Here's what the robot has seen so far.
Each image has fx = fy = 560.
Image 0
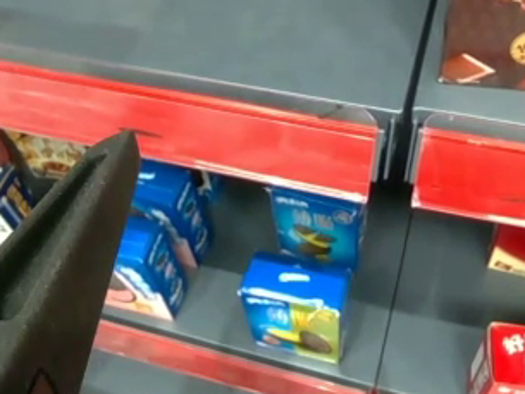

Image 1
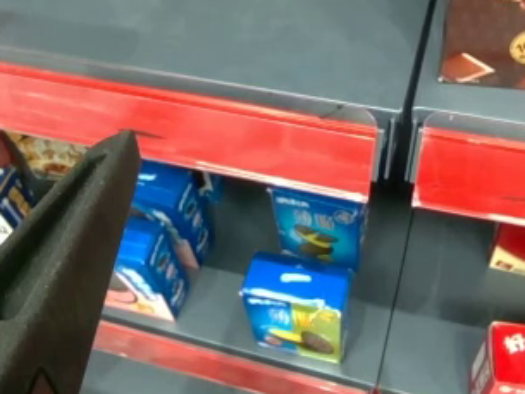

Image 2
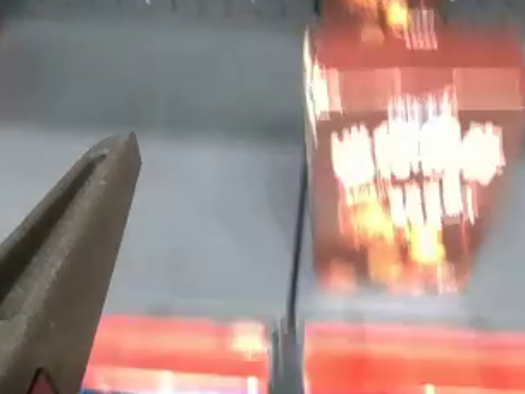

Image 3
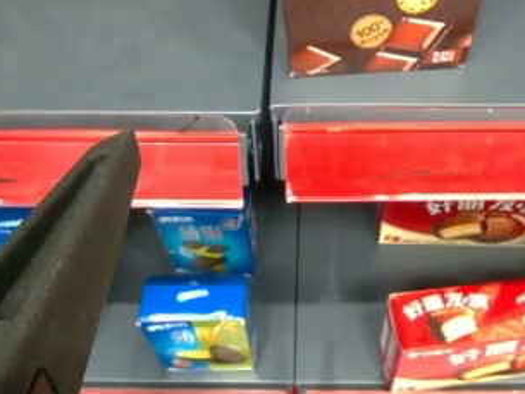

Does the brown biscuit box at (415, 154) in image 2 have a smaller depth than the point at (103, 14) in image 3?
yes
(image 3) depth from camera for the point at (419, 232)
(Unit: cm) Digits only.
68.5
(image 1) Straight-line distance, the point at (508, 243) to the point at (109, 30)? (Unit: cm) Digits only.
49.7
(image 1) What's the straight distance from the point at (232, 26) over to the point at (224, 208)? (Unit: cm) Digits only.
43.5
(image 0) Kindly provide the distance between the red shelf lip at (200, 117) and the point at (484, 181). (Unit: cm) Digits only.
14.9
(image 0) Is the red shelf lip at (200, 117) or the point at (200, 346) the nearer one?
red shelf lip at (200, 117)
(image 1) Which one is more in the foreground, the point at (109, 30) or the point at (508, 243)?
point at (109, 30)
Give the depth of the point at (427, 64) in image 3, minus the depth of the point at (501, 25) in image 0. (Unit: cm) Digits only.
5.0
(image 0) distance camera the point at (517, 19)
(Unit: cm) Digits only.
23.7
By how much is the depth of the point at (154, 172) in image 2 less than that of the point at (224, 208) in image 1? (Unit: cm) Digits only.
33.4
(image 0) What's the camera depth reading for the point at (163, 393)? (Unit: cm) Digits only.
80.6
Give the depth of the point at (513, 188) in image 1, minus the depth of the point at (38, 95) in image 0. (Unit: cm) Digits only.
-5.3
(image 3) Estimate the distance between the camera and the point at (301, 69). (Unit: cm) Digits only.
28.8
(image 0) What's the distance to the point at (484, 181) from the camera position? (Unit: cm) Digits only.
27.1
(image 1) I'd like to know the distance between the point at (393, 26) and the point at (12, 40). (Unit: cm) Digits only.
21.9
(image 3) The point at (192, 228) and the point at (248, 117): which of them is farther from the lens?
point at (192, 228)
